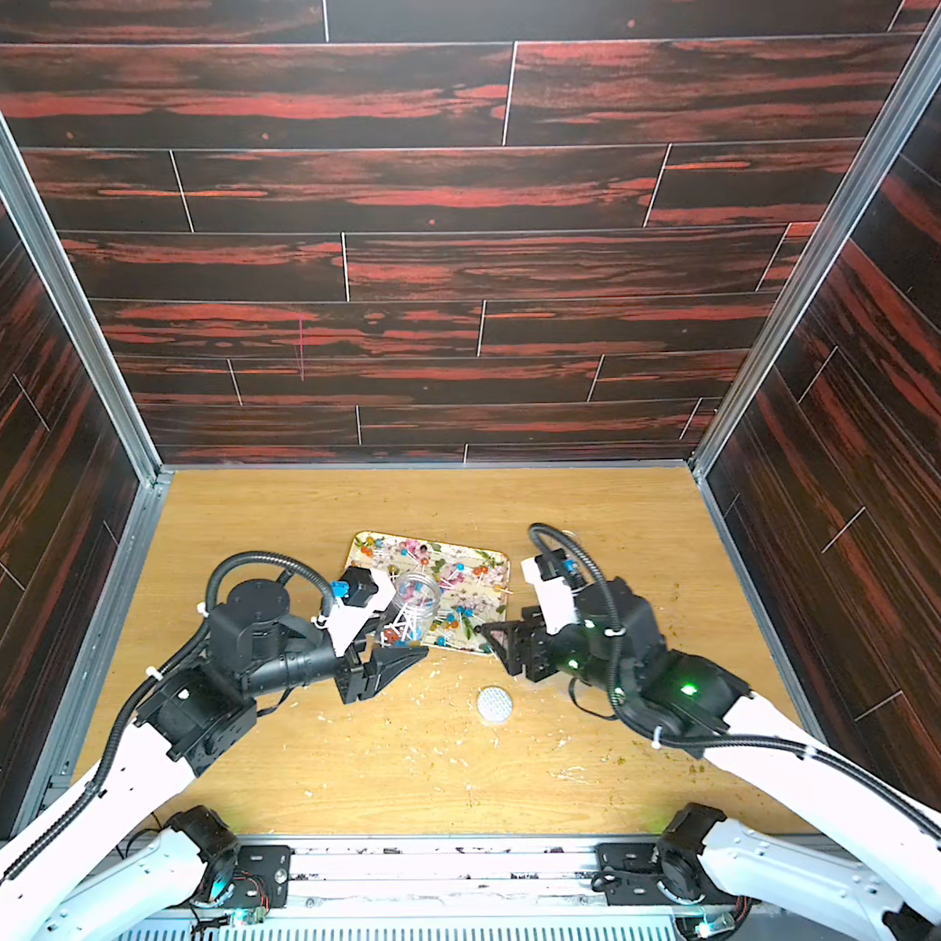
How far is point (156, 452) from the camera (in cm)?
123.1
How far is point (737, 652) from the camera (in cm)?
96.3
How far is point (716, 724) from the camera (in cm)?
50.4
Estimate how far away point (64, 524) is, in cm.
95.1
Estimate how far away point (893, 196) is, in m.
0.777
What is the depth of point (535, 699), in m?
0.906
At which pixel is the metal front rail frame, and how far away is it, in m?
(349, 888), 0.750 m
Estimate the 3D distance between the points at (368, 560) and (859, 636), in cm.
76.1
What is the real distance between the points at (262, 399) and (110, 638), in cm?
50.8
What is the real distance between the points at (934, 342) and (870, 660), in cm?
43.0
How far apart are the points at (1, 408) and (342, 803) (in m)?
0.730
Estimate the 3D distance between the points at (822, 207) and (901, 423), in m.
0.350
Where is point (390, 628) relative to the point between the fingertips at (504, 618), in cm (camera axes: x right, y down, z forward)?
-14.9, -0.9, -12.0
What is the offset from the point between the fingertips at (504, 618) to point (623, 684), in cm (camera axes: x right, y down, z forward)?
7.9, 3.2, -19.7
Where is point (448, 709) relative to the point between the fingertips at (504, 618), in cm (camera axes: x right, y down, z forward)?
-6.2, 16.6, 14.1
